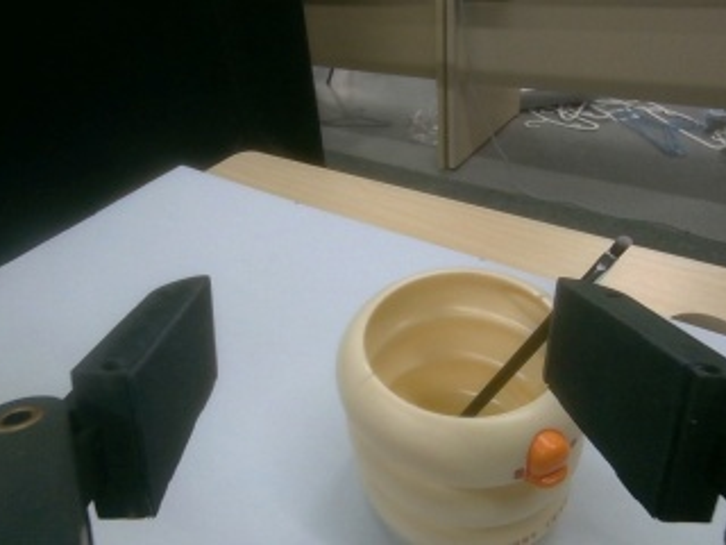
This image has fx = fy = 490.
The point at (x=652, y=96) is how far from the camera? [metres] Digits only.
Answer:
1.350
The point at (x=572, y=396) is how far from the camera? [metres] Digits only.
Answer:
0.095
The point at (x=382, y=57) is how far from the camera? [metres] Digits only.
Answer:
1.737
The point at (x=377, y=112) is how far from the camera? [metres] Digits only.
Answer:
2.306
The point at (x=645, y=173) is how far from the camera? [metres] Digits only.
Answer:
1.659
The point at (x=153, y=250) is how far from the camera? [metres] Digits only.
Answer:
0.452
